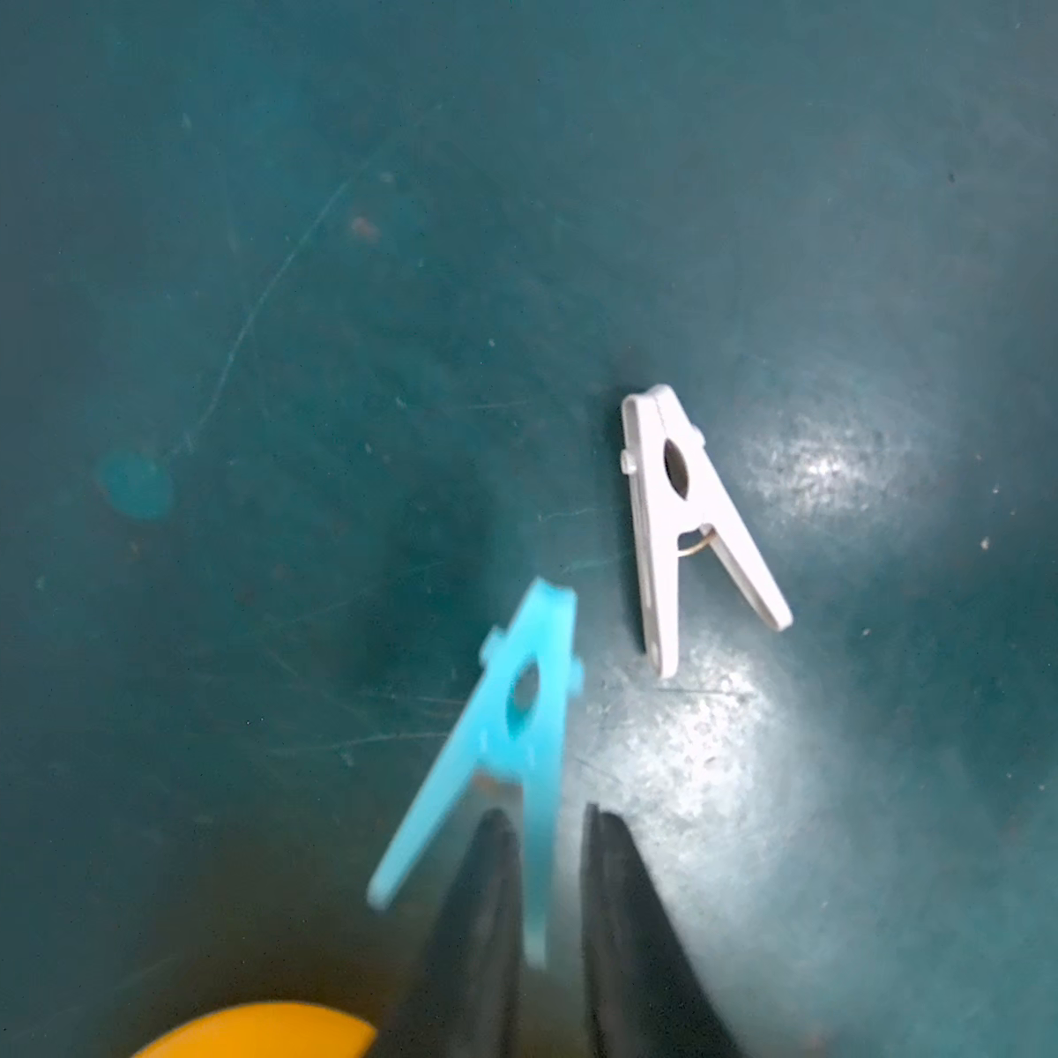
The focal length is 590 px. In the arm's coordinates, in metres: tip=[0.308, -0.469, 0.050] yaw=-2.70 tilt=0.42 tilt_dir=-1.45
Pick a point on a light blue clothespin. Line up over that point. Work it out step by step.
Light blue clothespin: at (509, 743)
Where the gripper would land: (539, 760)
Offset right in the image ≈ -0.007 m
Offset up in the image ≈ 0.004 m
Image right, in the arm's axes = (cos(yaw), sin(yaw)) = (cos(-2.70), sin(-2.70)) = (-0.904, -0.427)
Image up, in the arm's axes = (-sin(yaw), cos(yaw)) = (0.427, -0.904)
Move = offset right × image right + offset up × image up = -0.007 × (-0.904, -0.427) + 0.004 × (0.427, -0.904) = (0.008, -0.001) m
Target = tip + move = (0.308, -0.469) + (0.008, -0.001) = (0.316, -0.470) m
Distance to move = √(0.008² + (-0.001)²) = 0.008 m
Lined up before the move (within 0.02 m)? 0.008 < 0.02, so yes
